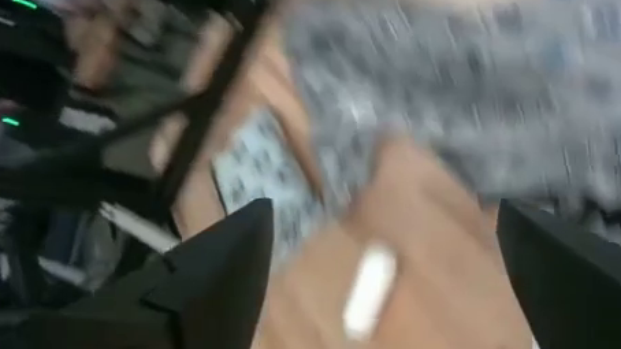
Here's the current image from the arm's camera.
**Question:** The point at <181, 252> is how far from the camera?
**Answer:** Maybe 3 in.

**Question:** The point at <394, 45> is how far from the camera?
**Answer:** Maybe 12 in.

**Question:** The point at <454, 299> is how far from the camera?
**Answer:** Maybe 14 in.

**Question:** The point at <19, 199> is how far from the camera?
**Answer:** Maybe 26 in.

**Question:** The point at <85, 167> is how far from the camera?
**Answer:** Maybe 28 in.

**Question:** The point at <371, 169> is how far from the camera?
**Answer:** Maybe 17 in.

